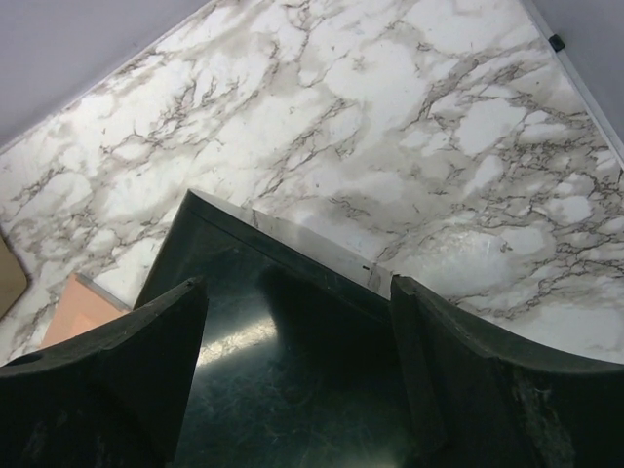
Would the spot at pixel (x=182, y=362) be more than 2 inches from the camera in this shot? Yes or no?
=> Yes
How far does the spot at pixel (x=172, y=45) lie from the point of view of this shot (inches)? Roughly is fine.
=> Close to 18 inches.
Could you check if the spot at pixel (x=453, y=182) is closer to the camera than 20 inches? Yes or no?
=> Yes
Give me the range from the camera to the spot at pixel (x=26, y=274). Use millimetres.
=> The depth is 487 millimetres.
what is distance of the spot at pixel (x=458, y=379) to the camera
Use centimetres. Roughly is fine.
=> That's 8 centimetres.
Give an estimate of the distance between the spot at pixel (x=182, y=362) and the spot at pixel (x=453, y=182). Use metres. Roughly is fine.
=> roughly 0.28 metres
